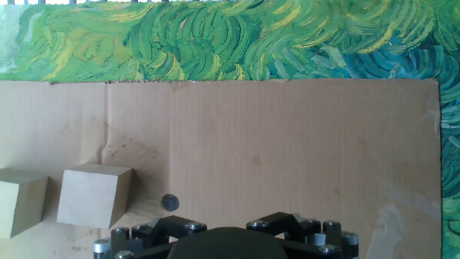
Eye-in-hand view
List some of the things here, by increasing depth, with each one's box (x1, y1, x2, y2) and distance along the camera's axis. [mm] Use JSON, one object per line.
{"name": "wooden cube", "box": [58, 164, 132, 229], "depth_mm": 356}
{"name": "wooden cube", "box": [0, 168, 47, 238], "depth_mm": 363}
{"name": "black round disc", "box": [162, 194, 179, 212], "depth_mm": 417}
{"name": "brown cardboard sheet", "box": [0, 79, 441, 259], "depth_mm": 423}

